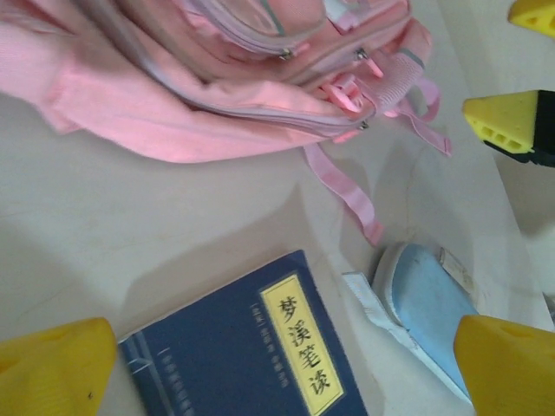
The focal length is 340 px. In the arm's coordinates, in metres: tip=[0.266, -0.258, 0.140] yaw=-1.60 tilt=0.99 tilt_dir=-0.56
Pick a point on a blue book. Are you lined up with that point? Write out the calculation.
Blue book: at (252, 355)
Where the gripper would land, going straight down: (150, 335)
Offset right in the image: about 0.064 m
Offset up in the image: about -0.012 m
Image right, in the arm's axes = (cos(yaw), sin(yaw)) = (cos(-1.60), sin(-1.60)) = (-0.029, -1.000)
Image up, in the arm's axes = (-sin(yaw), cos(yaw)) = (1.000, -0.029)
Move = offset right * image right + offset up * image up = 0.064 * (-0.029, -1.000) + (-0.012) * (1.000, -0.029) = (-0.014, -0.064) m
Target = tip + move = (0.266, -0.258) + (-0.014, -0.064) = (0.252, -0.322) m
Distance to move = sqrt((-0.014)^2 + (-0.064)^2) = 0.066 m
Lined up (within 0.02 m)? 0.066 >= 0.02, so no
